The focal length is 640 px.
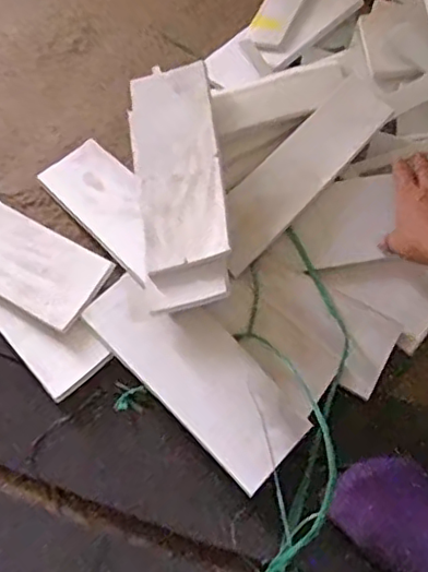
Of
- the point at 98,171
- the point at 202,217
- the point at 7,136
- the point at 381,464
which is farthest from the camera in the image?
the point at 7,136

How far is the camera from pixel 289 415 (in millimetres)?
712

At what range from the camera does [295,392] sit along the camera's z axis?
72.3cm

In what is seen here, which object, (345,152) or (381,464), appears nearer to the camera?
(381,464)

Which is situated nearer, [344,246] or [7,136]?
[344,246]

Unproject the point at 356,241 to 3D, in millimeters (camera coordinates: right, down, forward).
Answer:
(174, -54, 771)

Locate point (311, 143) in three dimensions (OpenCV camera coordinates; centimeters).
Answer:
(12.5, -18.3, 80.2)

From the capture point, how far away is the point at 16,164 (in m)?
0.933

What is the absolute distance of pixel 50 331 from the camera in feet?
2.561

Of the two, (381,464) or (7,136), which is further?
(7,136)

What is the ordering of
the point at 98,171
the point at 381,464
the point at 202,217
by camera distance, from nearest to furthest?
the point at 381,464
the point at 202,217
the point at 98,171

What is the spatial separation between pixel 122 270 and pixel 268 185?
0.212 meters

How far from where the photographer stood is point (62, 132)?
98.1cm

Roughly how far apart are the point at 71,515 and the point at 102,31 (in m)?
0.731

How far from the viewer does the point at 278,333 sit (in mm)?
782

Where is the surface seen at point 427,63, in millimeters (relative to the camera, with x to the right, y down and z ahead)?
(281, -292, 797)

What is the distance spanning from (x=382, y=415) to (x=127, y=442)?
0.284 metres

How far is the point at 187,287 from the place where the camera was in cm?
74.2

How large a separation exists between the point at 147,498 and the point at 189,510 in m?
0.046

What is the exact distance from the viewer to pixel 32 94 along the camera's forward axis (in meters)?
1.019

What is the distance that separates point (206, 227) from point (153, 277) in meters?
0.084

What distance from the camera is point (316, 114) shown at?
2.615 ft

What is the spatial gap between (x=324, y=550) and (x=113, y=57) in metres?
0.773
